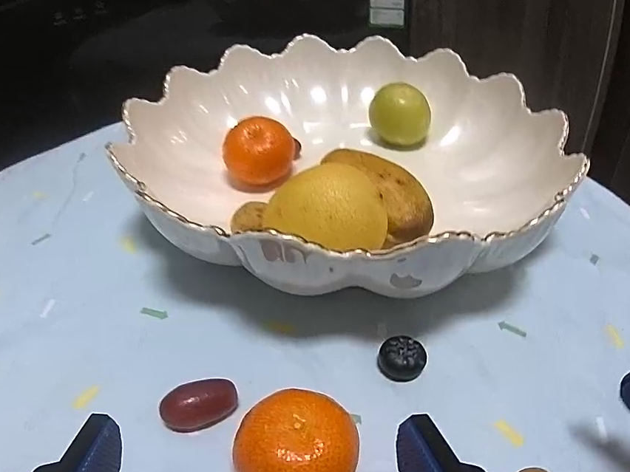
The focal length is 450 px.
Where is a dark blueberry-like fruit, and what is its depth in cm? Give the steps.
Position in the image: (401, 357)
Endpoints: (402, 335), (402, 382)
Span in pixels = 382 − 335 = 47 px
Physical span ≈ 2.1 cm
Depth = focal length × physical span / span in pixels = 450 × 2.1 / 47 = 20.1 cm
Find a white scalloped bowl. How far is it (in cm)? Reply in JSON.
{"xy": [485, 184], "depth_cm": 27.1}
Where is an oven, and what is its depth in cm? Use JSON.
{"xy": [188, 20], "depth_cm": 45.3}
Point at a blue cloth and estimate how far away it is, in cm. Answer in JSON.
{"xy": [4, 316], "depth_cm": 23.9}
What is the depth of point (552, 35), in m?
0.430
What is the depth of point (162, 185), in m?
0.257
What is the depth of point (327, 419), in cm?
15.2
